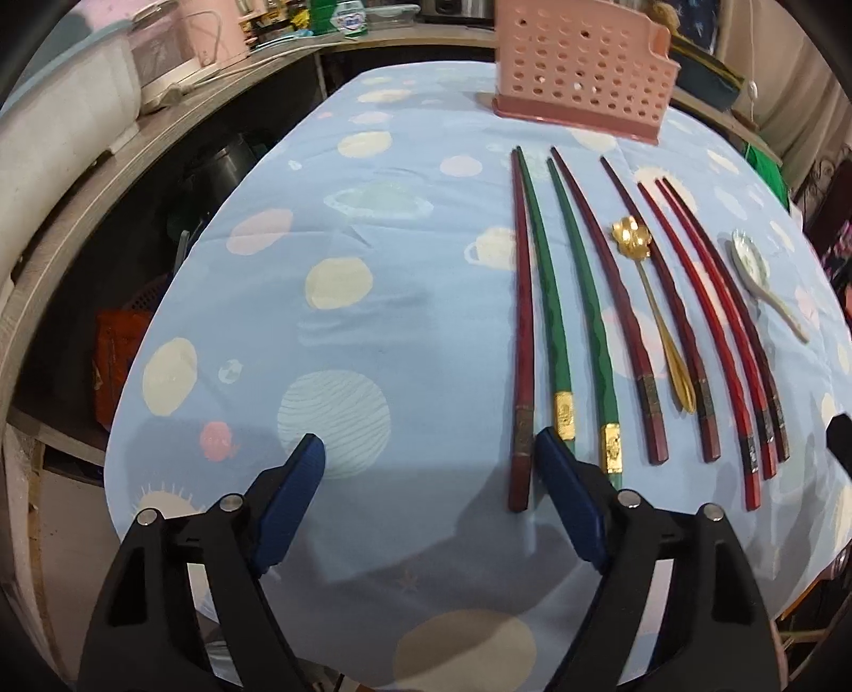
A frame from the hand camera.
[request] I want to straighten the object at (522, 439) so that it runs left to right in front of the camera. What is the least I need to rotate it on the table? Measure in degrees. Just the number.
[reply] 82
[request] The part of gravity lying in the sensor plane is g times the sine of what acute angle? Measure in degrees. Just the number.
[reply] 28
